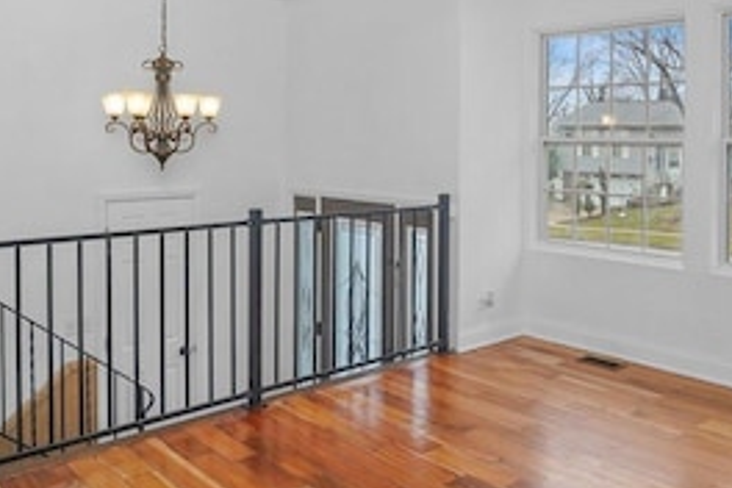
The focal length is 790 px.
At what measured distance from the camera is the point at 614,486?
3.19 meters

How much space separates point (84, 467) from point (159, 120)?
2.84m

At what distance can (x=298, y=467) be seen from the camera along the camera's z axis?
11.6 feet

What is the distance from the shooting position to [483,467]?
135 inches

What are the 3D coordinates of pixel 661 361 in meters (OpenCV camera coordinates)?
(1.76, 0.69, 4.61)

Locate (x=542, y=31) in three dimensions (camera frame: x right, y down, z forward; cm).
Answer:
(120, -145, 515)

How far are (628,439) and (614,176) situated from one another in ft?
6.16

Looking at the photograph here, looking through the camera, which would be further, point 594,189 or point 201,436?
point 594,189

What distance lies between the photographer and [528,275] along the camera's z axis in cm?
539

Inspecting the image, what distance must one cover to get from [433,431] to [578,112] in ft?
7.85

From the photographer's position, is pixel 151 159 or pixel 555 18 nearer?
pixel 555 18

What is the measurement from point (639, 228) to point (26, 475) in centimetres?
339

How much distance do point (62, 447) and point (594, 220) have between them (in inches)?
125

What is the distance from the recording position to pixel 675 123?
450 centimetres

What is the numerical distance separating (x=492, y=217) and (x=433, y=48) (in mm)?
1185

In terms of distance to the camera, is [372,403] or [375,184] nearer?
[372,403]

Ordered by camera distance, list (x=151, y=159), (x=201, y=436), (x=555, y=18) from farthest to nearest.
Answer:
(x=151, y=159), (x=555, y=18), (x=201, y=436)

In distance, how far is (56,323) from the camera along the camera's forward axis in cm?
574

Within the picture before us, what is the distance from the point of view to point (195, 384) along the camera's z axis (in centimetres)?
630

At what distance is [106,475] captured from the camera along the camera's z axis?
3.57m

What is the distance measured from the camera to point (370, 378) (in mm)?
4680

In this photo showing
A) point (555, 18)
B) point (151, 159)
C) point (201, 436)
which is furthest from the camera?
point (151, 159)

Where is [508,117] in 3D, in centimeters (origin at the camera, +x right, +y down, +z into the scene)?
(98, -86, 524)
